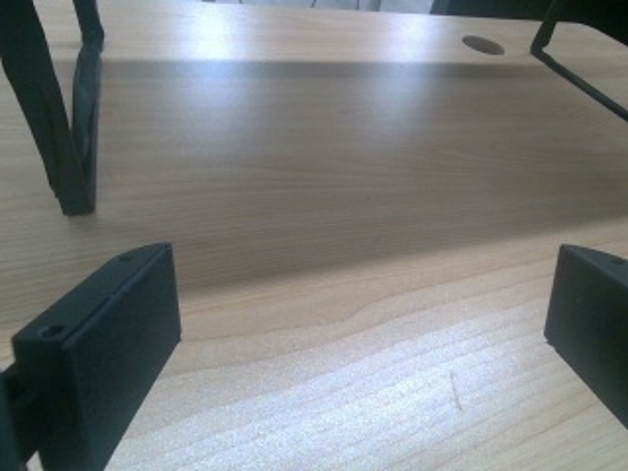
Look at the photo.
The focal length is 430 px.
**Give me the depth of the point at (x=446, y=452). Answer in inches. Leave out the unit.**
5.3

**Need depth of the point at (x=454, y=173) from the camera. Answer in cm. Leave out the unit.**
24.8

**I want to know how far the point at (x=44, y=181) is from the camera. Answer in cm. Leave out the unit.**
19.8

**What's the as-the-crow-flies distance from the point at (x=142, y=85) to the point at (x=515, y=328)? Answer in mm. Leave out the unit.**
252

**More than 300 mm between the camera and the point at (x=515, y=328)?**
no

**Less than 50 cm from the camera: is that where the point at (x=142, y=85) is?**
yes

